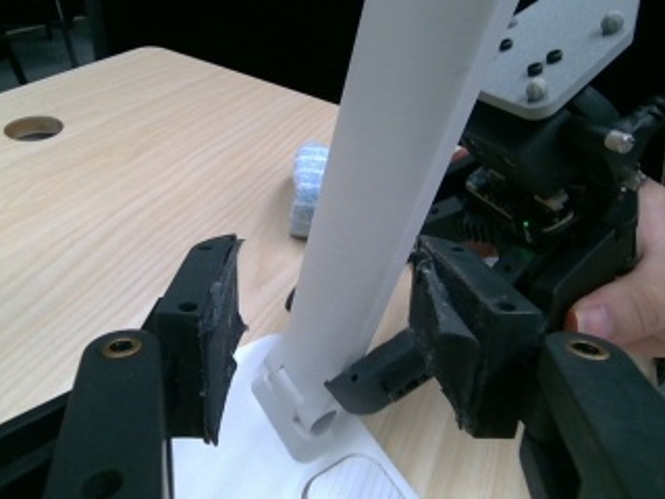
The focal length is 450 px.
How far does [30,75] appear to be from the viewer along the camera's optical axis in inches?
69.09

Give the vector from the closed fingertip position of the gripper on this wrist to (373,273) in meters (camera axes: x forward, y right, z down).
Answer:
(0.031, 0.014, 0.000)

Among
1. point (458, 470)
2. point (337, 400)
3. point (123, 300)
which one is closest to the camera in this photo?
point (337, 400)

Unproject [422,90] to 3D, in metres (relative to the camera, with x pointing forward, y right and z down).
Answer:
(0.112, 0.022, -0.039)

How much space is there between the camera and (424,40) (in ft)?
0.350

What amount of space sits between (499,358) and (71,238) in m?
0.299

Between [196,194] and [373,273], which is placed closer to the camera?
[373,273]

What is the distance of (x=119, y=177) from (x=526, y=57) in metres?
0.311

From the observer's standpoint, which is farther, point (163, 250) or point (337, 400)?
point (163, 250)

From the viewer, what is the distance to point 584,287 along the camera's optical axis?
6.40 inches

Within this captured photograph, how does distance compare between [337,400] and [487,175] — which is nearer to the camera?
[337,400]

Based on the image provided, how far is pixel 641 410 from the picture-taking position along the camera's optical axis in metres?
0.060

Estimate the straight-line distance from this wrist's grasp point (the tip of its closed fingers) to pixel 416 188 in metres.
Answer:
0.036

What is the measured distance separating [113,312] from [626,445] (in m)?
0.258

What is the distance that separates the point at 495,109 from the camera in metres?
0.159

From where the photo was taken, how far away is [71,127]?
1.305ft

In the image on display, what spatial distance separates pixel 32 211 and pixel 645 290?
1.166 ft

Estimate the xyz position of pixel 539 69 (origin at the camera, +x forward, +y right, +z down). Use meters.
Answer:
(0.140, 0.061, -0.054)

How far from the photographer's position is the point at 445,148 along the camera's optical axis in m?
0.120

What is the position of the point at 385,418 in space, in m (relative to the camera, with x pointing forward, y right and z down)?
(0.239, 0.027, 0.089)

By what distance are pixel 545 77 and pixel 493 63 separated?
1.9cm

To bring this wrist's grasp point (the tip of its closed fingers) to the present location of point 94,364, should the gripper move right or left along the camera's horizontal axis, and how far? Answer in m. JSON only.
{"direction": "left", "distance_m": 0.032}

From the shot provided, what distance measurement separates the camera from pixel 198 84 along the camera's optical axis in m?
0.510

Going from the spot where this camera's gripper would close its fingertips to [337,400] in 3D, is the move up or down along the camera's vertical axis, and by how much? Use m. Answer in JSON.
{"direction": "down", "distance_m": 0.048}

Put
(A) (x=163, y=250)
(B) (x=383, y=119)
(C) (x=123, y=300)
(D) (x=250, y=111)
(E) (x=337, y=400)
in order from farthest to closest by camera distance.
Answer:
(D) (x=250, y=111)
(A) (x=163, y=250)
(C) (x=123, y=300)
(E) (x=337, y=400)
(B) (x=383, y=119)

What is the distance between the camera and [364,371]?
16.4cm
